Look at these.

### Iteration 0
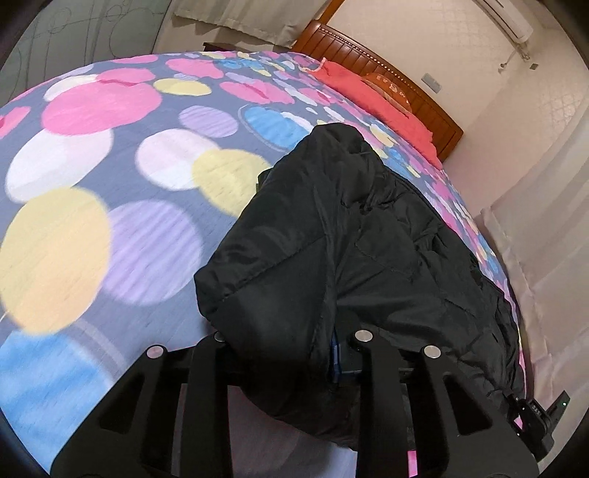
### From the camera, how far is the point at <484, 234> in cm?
82.3 centimeters, roughly.

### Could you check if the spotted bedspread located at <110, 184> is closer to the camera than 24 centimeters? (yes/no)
Yes


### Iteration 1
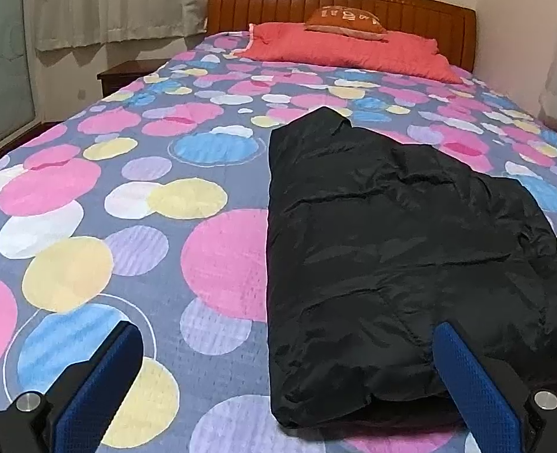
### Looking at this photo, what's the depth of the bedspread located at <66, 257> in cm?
I'd say 33.8 centimeters.

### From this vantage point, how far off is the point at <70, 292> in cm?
The depth is 30.1 centimeters.

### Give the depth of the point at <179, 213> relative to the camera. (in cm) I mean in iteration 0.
15.2 centimeters or so.

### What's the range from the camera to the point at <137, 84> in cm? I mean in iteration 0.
It's 21.9 centimeters away.

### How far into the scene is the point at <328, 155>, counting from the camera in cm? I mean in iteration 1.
35.1 centimeters.

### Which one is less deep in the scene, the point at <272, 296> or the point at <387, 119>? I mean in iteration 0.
The point at <272, 296> is in front.

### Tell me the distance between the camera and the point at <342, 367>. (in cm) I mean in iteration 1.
Its depth is about 18.4 centimeters.

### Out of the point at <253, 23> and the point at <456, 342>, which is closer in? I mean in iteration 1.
The point at <456, 342> is nearer the lens.

